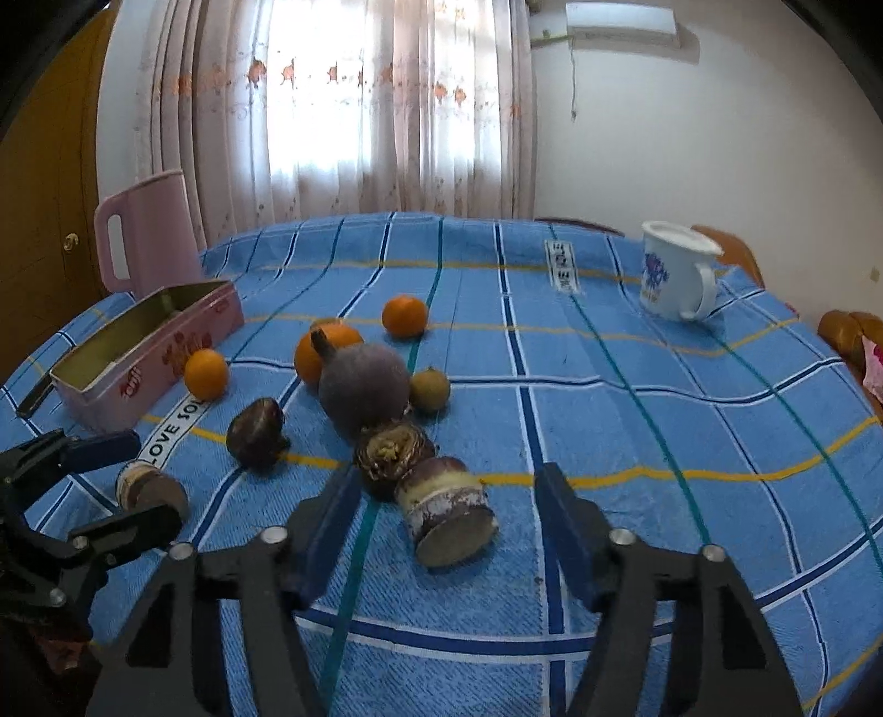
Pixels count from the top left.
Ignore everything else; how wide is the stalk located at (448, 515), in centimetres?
about 3.1 centimetres
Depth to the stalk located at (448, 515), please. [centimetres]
about 10.8 centimetres
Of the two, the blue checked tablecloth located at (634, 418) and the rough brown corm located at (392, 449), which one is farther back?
the blue checked tablecloth
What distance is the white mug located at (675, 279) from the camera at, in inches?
about 11.3 inches
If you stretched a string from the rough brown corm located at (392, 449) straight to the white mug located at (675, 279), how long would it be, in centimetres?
about 33.4 centimetres
